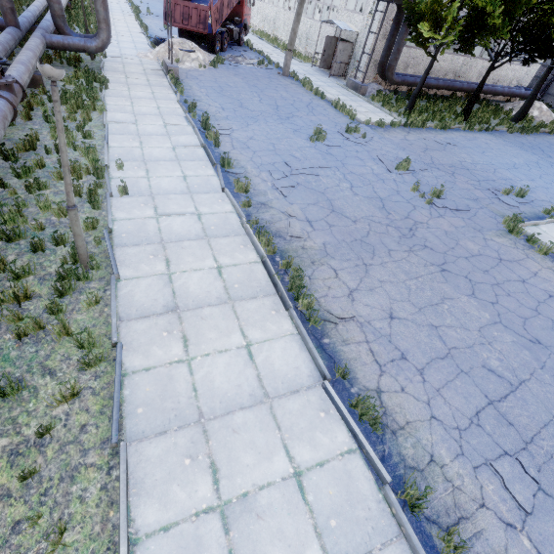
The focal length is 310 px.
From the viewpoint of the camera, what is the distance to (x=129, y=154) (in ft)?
30.9

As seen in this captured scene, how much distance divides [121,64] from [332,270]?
17.5m

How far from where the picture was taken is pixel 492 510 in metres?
4.34

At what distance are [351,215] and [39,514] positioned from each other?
342 inches

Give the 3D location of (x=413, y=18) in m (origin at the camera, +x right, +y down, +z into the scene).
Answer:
(7.24, -13.78, 16.53)

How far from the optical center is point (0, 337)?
4633 mm

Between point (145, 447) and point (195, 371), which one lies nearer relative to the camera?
point (145, 447)

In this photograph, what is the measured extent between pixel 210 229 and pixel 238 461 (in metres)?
5.04

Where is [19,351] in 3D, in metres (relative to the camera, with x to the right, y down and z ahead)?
(-3.86, 1.10, 4.55)

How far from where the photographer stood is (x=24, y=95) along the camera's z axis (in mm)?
9080

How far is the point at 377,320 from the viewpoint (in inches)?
251

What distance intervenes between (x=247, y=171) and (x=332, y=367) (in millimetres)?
7044

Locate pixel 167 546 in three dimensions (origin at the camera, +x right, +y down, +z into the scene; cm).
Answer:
(-119, 290, 341)

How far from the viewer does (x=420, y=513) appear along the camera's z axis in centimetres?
391

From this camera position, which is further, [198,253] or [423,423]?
[198,253]

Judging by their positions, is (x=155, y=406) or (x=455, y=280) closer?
(x=155, y=406)

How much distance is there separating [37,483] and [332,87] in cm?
2419

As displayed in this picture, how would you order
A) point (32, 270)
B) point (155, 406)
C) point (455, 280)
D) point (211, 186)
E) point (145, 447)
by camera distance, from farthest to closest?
point (211, 186), point (455, 280), point (32, 270), point (155, 406), point (145, 447)

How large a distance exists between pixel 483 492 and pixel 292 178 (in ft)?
28.8

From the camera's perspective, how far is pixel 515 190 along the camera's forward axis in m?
13.1

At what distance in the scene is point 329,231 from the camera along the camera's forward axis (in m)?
8.40

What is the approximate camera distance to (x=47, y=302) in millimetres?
5218

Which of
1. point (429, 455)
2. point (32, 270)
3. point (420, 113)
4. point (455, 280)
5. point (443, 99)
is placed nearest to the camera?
point (429, 455)
